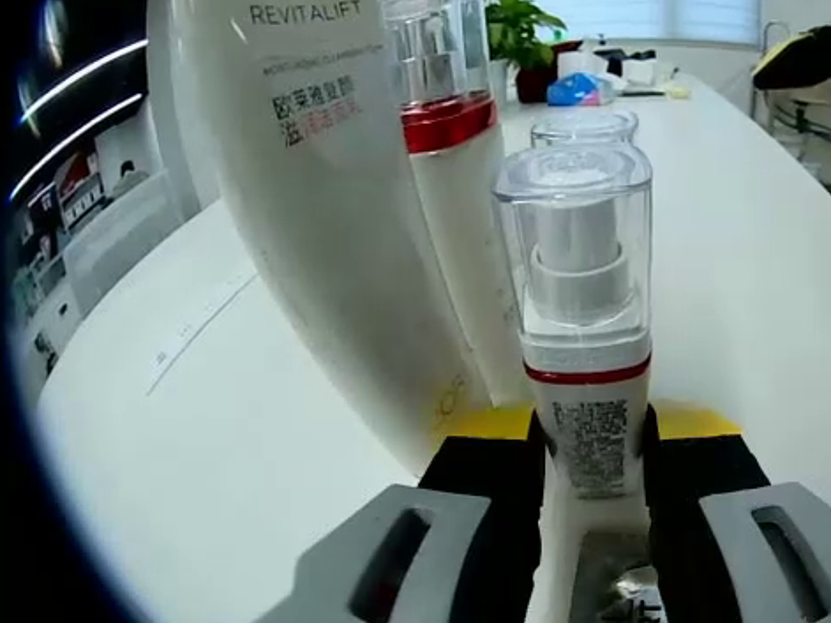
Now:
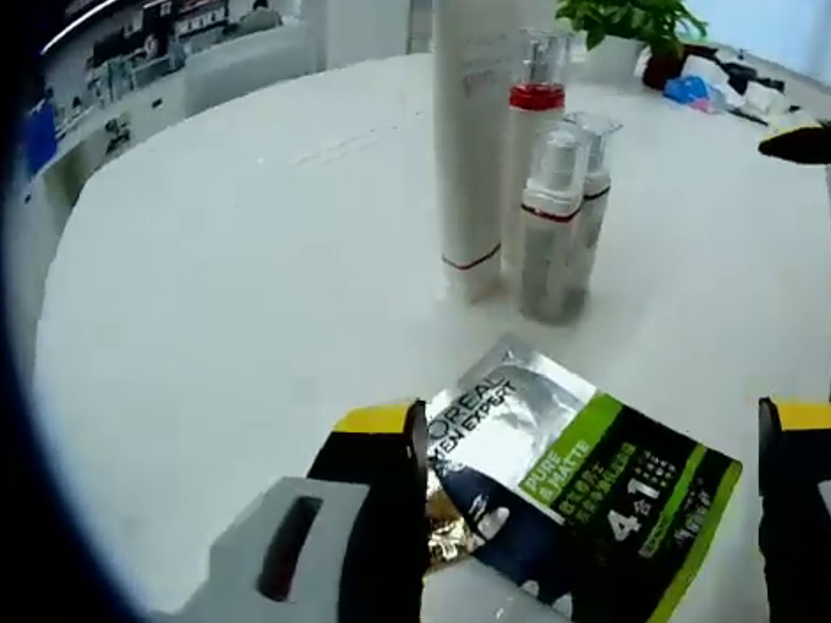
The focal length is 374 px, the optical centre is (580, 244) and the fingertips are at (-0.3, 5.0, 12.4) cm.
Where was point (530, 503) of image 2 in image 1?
out of view
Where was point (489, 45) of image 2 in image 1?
[321, 21]
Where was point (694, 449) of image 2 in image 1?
out of view
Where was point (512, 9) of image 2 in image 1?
out of view
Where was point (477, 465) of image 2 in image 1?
out of view
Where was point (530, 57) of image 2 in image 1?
[413, 50]
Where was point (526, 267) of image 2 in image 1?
[576, 452]
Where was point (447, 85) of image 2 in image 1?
[244, 125]
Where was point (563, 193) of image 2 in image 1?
[616, 319]
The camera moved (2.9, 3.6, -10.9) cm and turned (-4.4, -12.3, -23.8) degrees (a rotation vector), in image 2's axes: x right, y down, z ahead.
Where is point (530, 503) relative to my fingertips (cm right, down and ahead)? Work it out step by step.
In image 1: out of view, so can't triangulate
Depth by eye ≈ 13.7 cm
Right of the camera ≈ -2.3 cm
Down from the camera ≈ 11.6 cm
Offset = (right, down, depth) - fingertips = (-2.3, 11.6, 13.7) - (-0.3, 5.0, 12.4) = (-2.0, 6.6, 1.3) cm
Between the fingers? no
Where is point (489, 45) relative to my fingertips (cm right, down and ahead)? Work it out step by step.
In image 1: (321, 21)
Lens distortion: too large to triangulate
Depth by eye ≈ 15.6 cm
Right of the camera ≈ -4.3 cm
Down from the camera ≈ -9.5 cm
Offset = (right, down, depth) - fingertips = (-4.3, -9.5, 15.6) - (-0.3, 5.0, 12.4) = (-4.0, -14.5, 3.2) cm
Between the fingers? no
